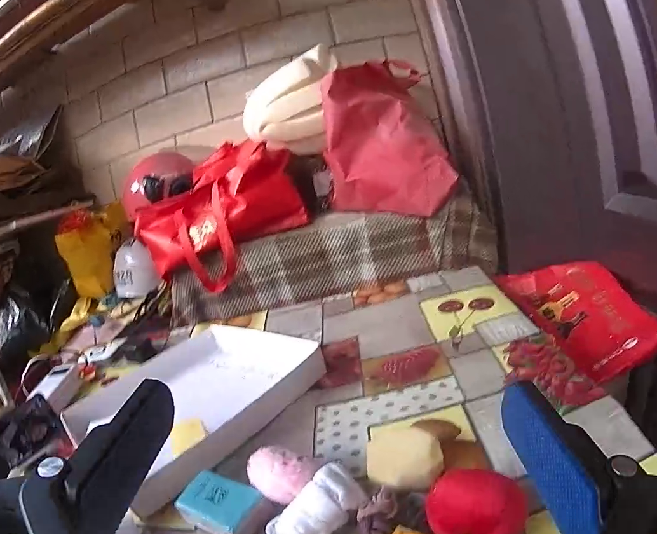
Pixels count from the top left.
> Give me the range from the camera to the point at (56,6). [inches] Round it. Digits only.
25
> What is the distance between the point at (600,120) and the point at (541,182), measured point to point (inches)? Round it. Digits only.
8
> Depth estimate for the point at (471,344), please. [inches] Round it. Digits only.
19
